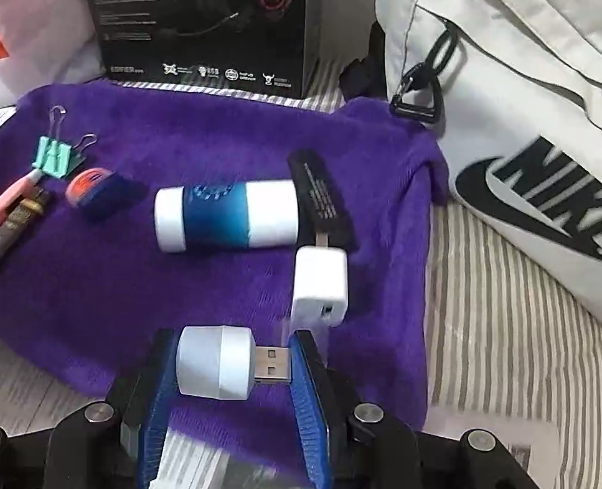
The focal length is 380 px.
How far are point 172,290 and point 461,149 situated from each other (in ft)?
0.628

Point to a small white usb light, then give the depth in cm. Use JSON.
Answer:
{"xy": [216, 360], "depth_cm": 10.2}

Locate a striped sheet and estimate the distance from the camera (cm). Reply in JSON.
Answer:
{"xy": [506, 317], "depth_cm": 21.0}

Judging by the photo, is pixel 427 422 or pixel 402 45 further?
pixel 402 45

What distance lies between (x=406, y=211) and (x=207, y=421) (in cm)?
15.5

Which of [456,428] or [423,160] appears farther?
[423,160]

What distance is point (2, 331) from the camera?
139 mm

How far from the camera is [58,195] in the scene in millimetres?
234

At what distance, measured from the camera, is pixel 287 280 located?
20.8 cm

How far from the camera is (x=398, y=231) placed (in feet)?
0.714

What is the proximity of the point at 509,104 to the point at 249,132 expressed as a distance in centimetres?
17.5

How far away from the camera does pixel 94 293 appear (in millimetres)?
192

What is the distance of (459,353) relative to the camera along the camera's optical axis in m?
0.195

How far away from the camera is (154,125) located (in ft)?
0.888

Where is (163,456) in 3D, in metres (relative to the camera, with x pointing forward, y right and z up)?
(0.149, -0.060, -0.099)

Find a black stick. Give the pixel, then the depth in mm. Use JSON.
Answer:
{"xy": [319, 193], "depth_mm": 234}

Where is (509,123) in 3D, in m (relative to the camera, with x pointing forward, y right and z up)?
(0.184, 0.119, 0.066)

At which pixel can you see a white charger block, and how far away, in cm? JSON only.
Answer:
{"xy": [319, 282], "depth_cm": 17.8}

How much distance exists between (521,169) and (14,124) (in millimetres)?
377

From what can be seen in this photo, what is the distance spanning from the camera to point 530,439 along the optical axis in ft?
0.512

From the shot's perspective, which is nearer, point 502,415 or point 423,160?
point 502,415
